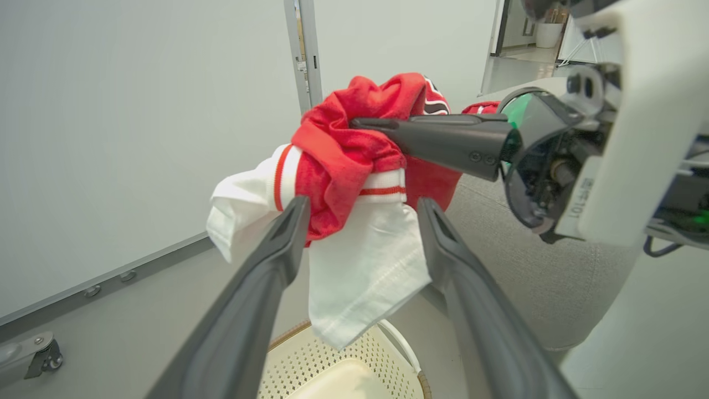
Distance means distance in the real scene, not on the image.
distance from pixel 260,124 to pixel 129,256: 0.480 m
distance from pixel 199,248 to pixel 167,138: 0.363 m
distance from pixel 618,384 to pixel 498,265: 0.372 m
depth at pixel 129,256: 0.673 m
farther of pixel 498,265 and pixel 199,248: Pixel 199,248
